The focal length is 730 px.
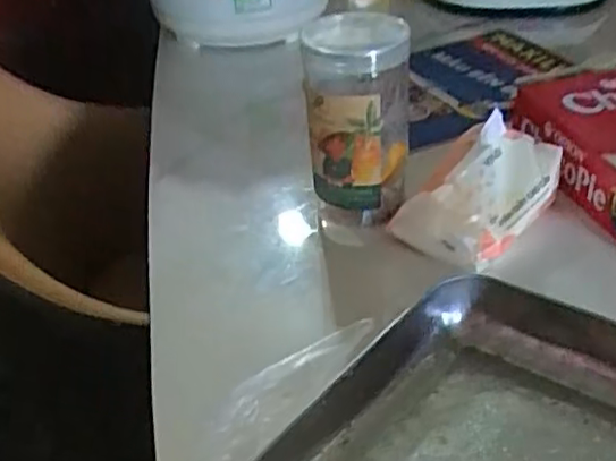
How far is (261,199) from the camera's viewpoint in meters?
0.694

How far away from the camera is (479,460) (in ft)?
1.346

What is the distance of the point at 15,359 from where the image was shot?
2006 millimetres

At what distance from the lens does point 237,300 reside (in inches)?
24.47

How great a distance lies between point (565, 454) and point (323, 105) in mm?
319

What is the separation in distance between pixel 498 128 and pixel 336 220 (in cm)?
15.6

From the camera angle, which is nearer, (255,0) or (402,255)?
(402,255)

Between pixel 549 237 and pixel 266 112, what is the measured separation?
0.489 m

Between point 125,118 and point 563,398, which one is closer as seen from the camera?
point 563,398

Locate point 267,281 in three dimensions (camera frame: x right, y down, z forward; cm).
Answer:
(-3.3, 4.4, 61.3)

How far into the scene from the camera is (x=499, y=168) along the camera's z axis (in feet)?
1.942

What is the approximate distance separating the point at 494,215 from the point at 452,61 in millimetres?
403

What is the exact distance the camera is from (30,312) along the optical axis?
1956 millimetres

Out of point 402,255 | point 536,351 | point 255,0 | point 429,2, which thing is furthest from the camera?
point 429,2

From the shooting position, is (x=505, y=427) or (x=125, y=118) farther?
(x=125, y=118)

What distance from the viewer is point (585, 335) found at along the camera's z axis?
0.450 meters

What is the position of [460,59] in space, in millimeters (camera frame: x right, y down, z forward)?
(187, -204, 913)

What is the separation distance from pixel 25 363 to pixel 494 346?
1.798 metres

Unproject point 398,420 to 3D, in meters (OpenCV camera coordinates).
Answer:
(0.057, 0.120, 0.443)

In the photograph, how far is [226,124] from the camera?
40.48 inches

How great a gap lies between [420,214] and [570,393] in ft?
0.644

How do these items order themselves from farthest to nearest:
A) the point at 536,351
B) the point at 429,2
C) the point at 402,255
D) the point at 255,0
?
the point at 429,2 > the point at 255,0 > the point at 402,255 > the point at 536,351

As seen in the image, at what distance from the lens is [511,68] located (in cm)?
88.7
